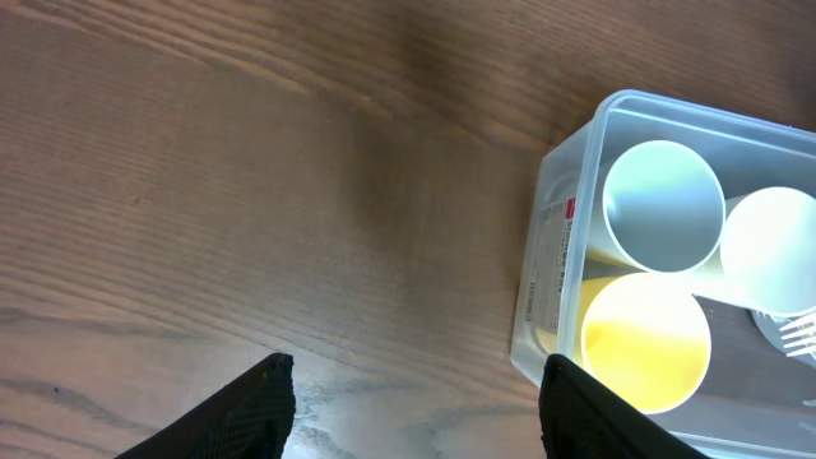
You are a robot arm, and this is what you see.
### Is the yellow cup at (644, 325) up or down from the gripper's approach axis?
For pointing at the yellow cup at (644, 325), the required vertical shift in the end effector's frame is down.

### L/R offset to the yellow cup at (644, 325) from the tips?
Roughly 0.139 metres to the right for the yellow cup at (644, 325).

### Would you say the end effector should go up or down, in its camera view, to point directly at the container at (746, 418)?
Down from the camera's view.

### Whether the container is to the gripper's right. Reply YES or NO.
YES

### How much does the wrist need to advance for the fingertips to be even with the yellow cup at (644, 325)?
Something like 0.123 metres.

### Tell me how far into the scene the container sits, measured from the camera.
It's roughly 0.322 metres from the lens.

